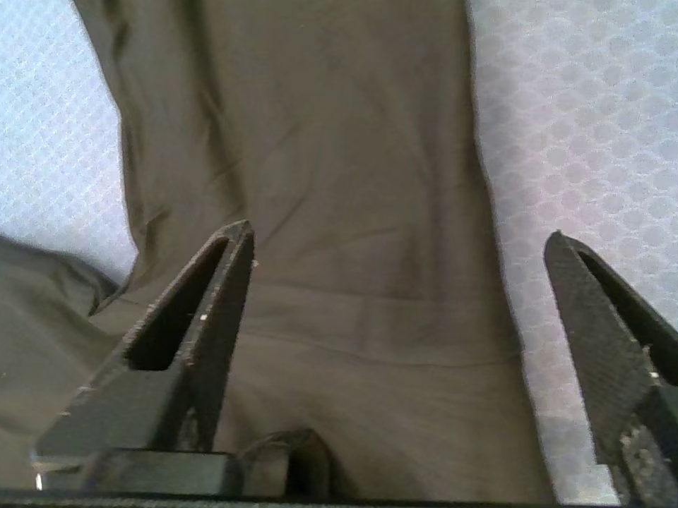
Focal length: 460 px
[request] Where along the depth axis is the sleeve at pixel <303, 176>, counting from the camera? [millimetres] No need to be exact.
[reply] approx. 178 millimeters
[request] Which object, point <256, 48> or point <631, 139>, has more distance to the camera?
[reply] point <256, 48>
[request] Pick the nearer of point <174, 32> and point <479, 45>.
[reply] point <479, 45>
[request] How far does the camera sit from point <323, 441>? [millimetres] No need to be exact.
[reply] approx. 180 millimeters
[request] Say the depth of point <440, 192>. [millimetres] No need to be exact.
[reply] approx. 157 millimeters
